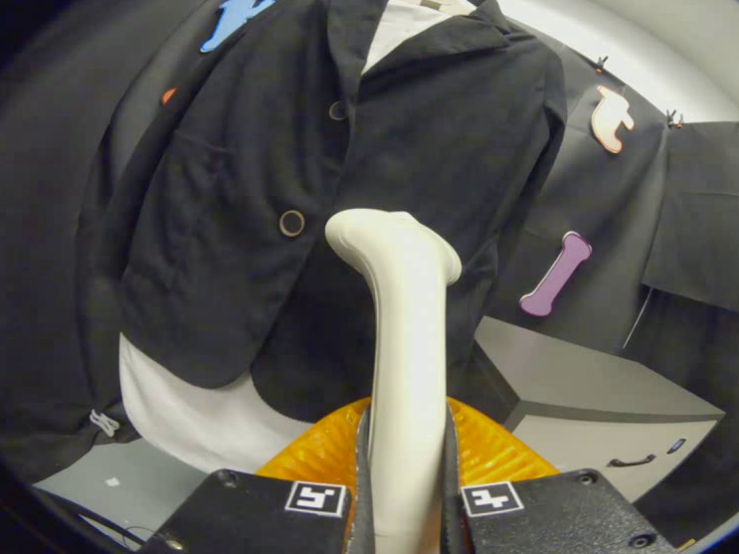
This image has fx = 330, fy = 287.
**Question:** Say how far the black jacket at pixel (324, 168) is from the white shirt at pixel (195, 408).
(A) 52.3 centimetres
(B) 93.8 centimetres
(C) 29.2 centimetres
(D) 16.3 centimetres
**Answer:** (C)

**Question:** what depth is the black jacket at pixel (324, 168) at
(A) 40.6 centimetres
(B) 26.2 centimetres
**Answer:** (B)

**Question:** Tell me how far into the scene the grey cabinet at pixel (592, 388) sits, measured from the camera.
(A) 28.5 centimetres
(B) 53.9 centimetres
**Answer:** (A)

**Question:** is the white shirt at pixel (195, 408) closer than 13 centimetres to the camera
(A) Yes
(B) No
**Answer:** (B)

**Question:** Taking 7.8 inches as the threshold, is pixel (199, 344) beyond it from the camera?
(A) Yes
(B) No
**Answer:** (A)

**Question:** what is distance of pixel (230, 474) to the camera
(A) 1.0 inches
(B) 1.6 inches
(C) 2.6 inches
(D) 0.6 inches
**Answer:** (C)

